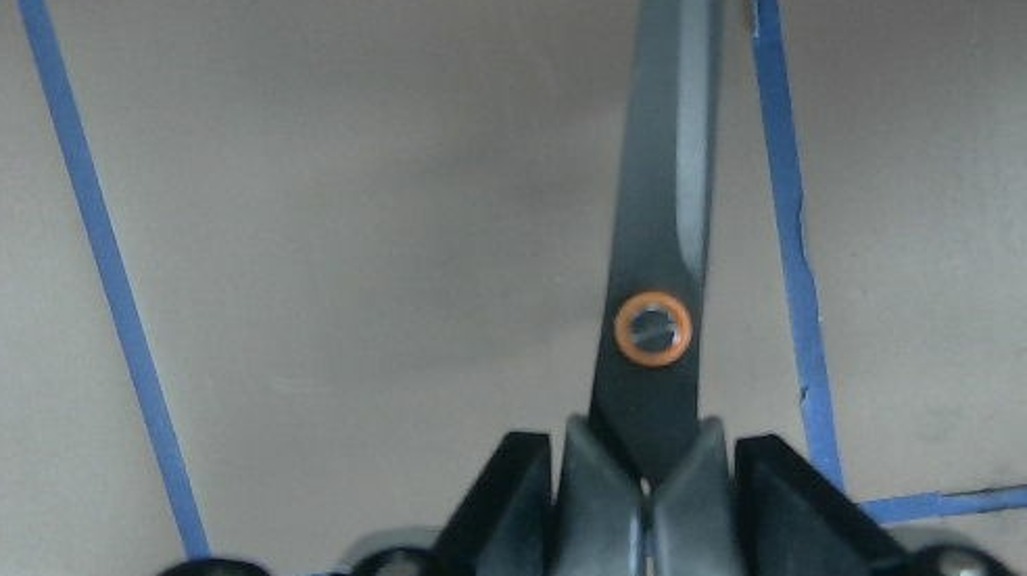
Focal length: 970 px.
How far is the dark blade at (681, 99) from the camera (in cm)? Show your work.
Actual span ≈ 1.2 cm
Opposite edges: (631, 96), (715, 101)
Span in the image = √((715 - 631)² + (101 - 96)²) = 84 px
Depth = focal length · actual span / span in the image = 970 · 1.2 / 84 = 13.9 cm
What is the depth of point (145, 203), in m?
0.340
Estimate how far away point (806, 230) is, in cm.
32.5
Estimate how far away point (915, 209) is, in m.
0.321
